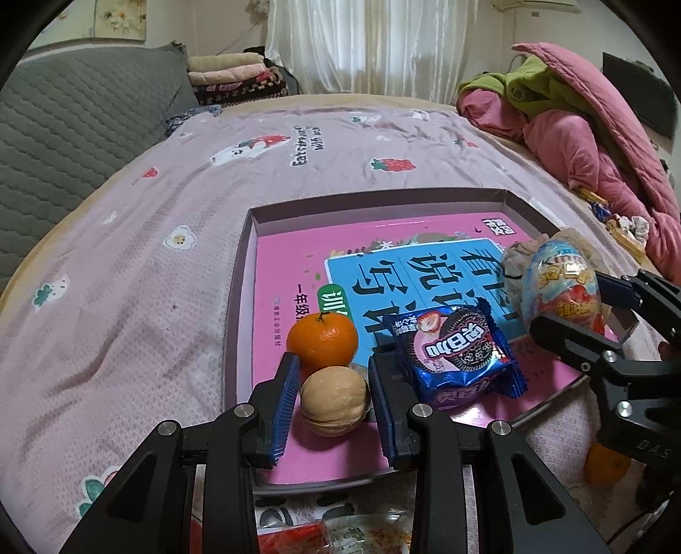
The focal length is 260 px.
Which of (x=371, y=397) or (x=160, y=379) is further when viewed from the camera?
(x=160, y=379)

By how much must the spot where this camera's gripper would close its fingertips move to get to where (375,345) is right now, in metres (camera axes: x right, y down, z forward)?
(0.024, -0.003, 0.024)

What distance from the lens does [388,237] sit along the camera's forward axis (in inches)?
9.20

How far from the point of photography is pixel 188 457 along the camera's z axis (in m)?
0.061

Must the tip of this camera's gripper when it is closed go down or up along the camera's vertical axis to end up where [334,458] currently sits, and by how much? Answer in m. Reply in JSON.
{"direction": "down", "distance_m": 0.044}

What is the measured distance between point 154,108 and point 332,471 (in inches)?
52.62

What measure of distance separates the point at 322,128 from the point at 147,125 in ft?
2.673

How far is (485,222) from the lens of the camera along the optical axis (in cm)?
25.1

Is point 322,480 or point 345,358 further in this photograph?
point 345,358

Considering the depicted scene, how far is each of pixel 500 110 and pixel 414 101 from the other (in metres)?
0.625

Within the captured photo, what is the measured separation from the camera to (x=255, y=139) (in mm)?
466

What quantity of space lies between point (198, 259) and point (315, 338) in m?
0.153

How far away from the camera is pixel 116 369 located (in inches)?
5.52

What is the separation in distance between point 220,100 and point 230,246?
5.664ft

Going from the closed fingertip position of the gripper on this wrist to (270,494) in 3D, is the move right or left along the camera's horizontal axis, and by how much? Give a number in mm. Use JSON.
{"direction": "left", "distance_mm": 24}

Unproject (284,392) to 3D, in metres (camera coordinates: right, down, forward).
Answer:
(-0.019, 0.037, 0.092)

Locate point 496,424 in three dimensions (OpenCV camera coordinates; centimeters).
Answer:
(5.1, 4.2, 6.5)

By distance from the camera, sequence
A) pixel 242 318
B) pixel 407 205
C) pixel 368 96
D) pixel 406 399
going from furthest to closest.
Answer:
pixel 368 96 → pixel 407 205 → pixel 242 318 → pixel 406 399

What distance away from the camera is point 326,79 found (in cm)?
188.6

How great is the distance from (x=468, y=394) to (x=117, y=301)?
0.269 metres

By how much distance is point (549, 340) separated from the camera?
97 mm

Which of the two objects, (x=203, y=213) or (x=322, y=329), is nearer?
(x=322, y=329)

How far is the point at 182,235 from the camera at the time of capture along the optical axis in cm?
23.0

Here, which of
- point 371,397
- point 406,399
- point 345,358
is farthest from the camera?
point 345,358

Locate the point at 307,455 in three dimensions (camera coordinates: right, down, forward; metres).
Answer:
(-0.014, 0.078, 0.109)

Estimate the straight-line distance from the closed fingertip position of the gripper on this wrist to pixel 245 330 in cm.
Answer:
6.2

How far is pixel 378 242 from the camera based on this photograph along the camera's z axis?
0.750ft
